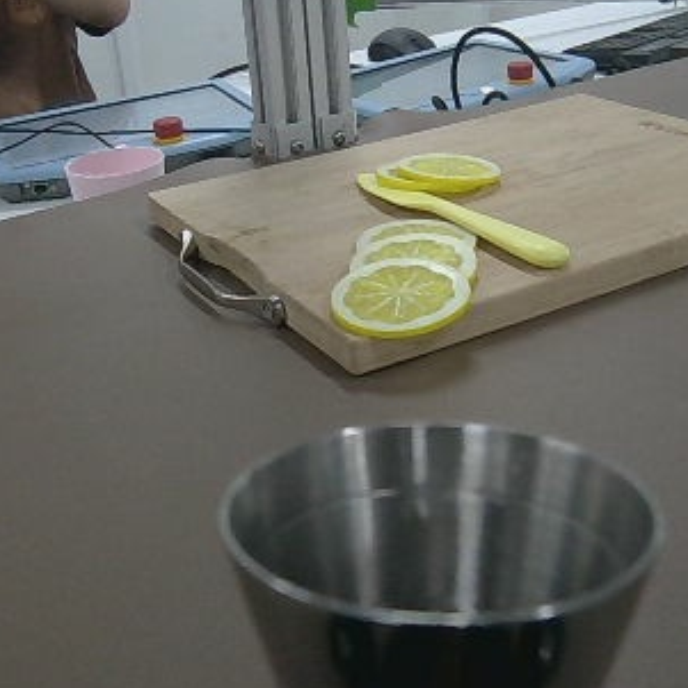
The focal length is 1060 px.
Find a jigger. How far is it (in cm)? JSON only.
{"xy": [444, 572], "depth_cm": 14.1}
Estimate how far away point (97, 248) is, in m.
0.591
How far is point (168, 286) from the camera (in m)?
0.534
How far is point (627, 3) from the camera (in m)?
1.666
